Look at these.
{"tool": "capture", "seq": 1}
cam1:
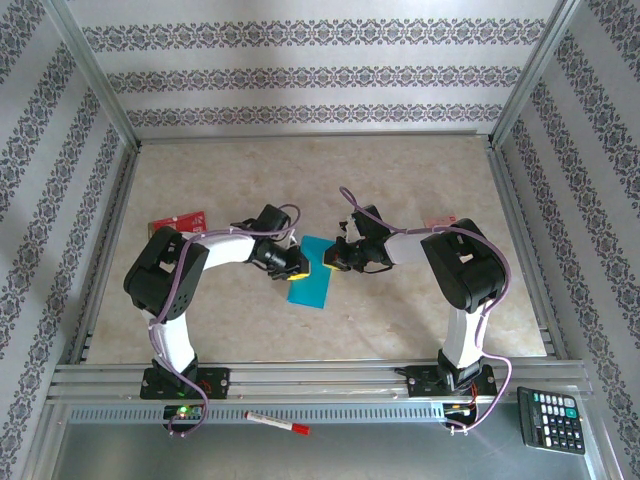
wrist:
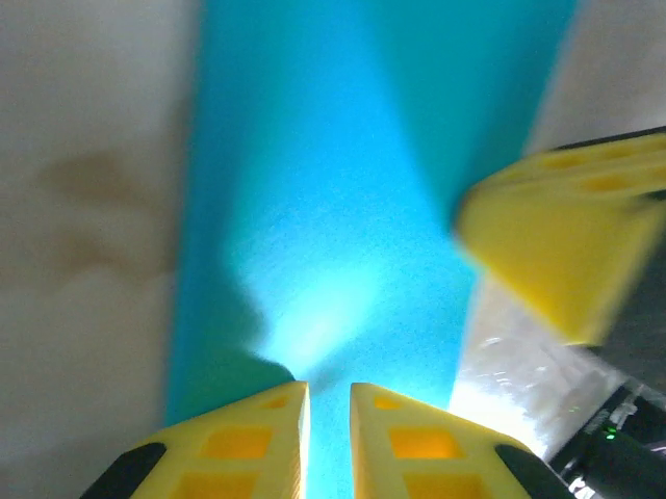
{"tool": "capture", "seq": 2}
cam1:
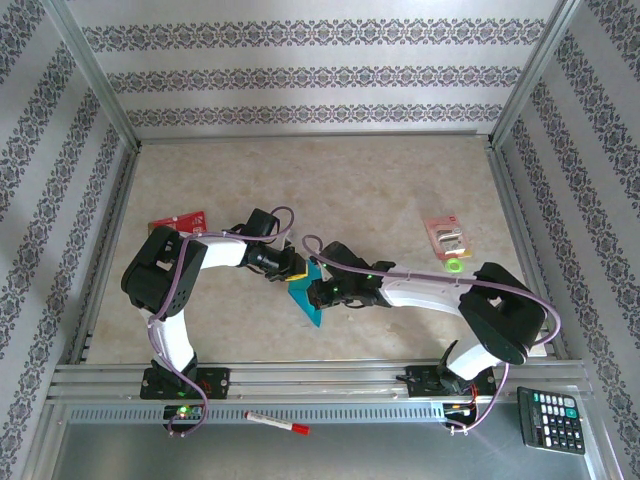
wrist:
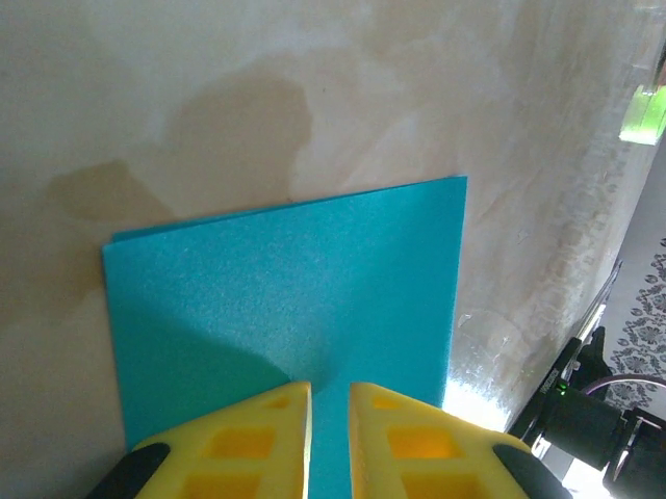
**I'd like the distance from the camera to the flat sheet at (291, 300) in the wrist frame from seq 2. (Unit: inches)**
3.2in

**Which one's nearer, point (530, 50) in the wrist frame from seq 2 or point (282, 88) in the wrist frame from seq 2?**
point (282, 88) in the wrist frame from seq 2

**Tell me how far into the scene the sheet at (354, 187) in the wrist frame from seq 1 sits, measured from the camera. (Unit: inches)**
3.2in

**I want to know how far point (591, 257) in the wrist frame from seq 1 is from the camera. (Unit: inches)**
3.1in

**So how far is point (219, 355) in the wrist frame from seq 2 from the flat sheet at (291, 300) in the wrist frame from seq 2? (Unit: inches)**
0.7in

